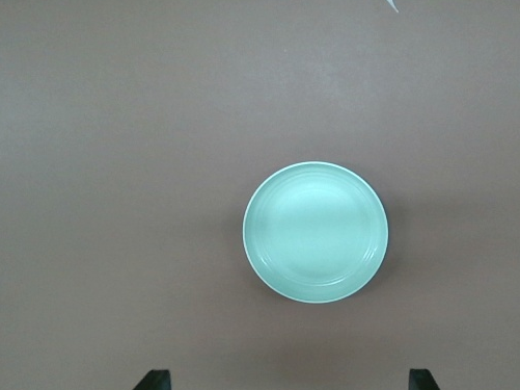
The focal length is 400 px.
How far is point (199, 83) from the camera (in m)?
0.532
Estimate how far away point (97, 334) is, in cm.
61.9
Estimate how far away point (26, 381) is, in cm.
64.3
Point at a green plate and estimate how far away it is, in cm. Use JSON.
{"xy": [315, 231], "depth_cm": 56.4}
